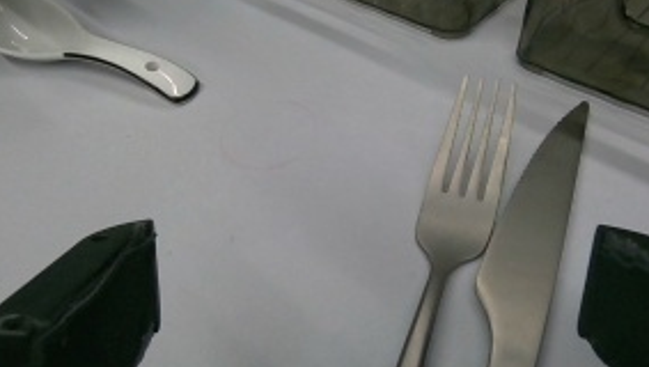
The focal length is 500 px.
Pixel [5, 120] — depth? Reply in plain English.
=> I'd say 8.9in.
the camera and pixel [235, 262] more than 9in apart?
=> no
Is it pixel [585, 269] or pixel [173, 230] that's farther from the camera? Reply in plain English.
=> The farther one is pixel [173, 230].
